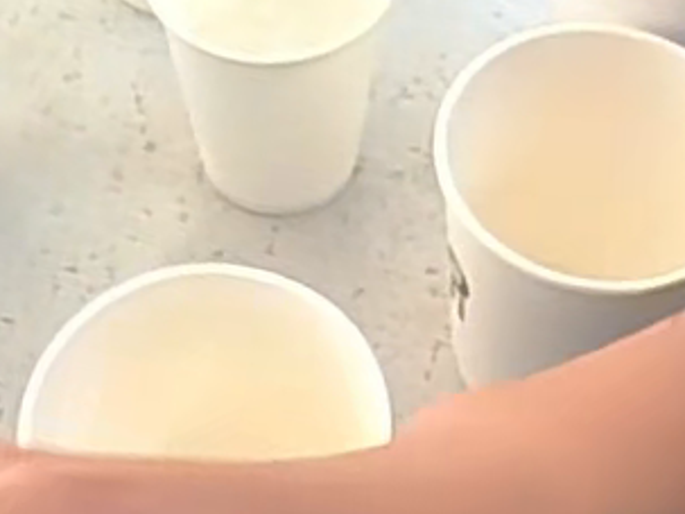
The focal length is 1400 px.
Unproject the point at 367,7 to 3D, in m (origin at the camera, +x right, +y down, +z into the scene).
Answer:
(0.008, -0.074, 0.428)

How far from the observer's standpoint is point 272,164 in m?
0.500

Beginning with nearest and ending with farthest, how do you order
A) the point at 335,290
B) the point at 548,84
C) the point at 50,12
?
the point at 548,84 → the point at 335,290 → the point at 50,12

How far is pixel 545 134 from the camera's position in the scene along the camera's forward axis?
41.7 cm

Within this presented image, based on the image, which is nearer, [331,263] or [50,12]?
[331,263]

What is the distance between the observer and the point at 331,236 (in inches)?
19.46

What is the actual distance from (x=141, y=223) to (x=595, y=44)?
177 millimetres

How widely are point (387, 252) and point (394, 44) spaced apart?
0.090m

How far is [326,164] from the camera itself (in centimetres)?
50.5

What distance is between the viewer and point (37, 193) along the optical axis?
49.9 cm

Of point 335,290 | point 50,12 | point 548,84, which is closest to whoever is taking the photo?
point 548,84

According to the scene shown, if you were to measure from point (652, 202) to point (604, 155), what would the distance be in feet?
0.070

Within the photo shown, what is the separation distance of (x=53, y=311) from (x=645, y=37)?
215 millimetres

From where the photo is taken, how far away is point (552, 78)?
0.407m

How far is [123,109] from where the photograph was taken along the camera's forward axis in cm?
51.9

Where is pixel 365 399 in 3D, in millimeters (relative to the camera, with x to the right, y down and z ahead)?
(6, 35, 344)

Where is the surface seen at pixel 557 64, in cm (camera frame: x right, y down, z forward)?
(6.1, -5.4, 40.4)

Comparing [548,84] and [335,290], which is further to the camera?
[335,290]

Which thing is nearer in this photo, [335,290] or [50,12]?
[335,290]

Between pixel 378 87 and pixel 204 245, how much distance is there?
0.090 metres

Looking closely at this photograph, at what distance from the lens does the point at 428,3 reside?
550mm

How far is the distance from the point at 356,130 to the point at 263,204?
45 mm

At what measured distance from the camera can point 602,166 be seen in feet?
1.381
